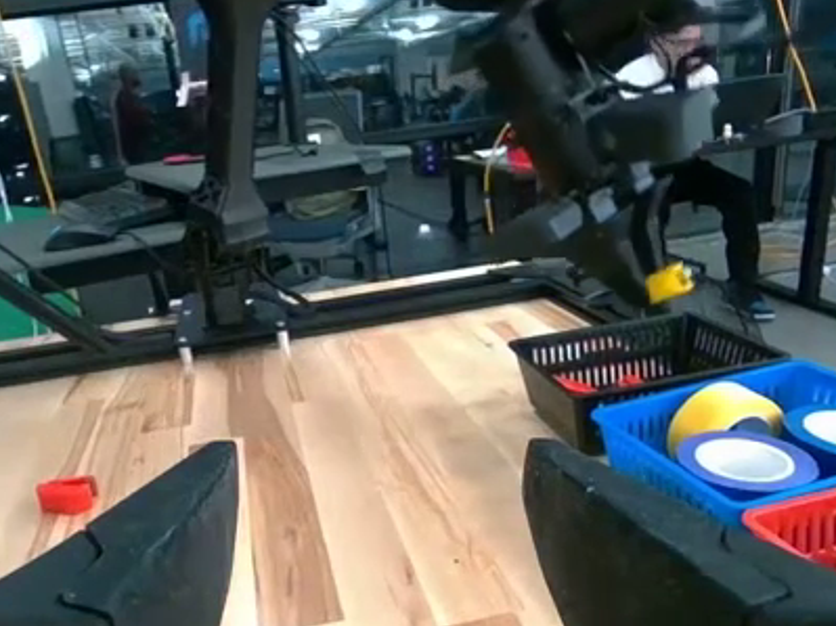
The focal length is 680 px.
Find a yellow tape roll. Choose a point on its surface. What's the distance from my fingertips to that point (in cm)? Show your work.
Where the fingertips would meet: at (392, 468), depth ≈ 10.9 cm
Yellow tape roll: at (726, 409), depth ≈ 37.9 cm
Forward = object depth - fingertip depth = 37.9 - 10.9 = 27.0 cm
Right of the fingertips ≈ 21.4 cm
Down from the fingertips ≈ 1.3 cm
Straight-line distance = √(forward² + right² + down²) = √(27.0² + 21.4² + 1.3²) = 34.5 cm
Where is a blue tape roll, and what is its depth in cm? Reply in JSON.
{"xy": [755, 465], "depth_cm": 33.5}
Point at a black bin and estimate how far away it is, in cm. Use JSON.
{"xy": [679, 350], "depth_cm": 53.7}
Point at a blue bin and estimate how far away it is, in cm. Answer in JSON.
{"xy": [797, 382], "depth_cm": 41.7}
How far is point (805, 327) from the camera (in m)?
2.742
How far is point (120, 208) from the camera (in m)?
1.258
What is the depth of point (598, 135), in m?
0.421
